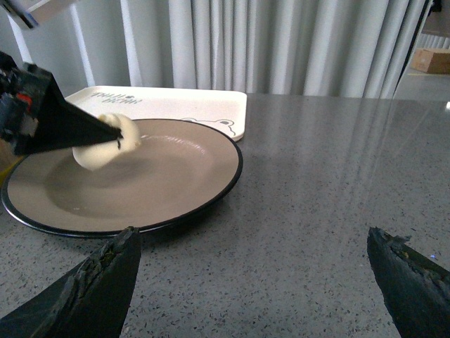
If the gripper closed right now aiming at the bun, on which side of the bun, from the camera's view, would the gripper close, right or left? right
With pixel columns counted from the left edge, is the bun's column minus the centre column negative or positive? negative
